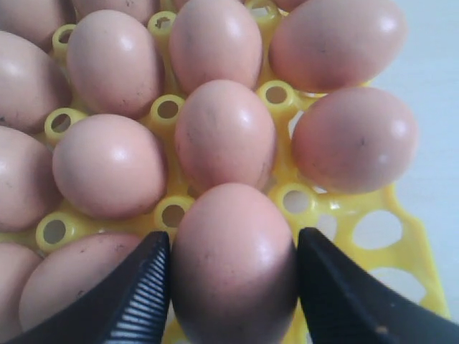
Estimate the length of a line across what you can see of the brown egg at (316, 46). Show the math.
Physical span: about 5.2 cm
Opposite edges: (270, 46), (401, 46)
Span in pixels = 401 - 270 = 131 px
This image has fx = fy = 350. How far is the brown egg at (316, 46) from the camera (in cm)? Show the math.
Distance from the camera = focal length * physical span / span in pixels = 350 * 5.2 / 131 = 13.9 cm
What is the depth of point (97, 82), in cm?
14.5
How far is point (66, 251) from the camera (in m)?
0.126
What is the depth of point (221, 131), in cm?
12.0
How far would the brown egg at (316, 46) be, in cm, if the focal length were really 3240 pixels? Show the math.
Distance from the camera = focal length * physical span / span in pixels = 3240 * 5.2 / 131 = 128.6 cm
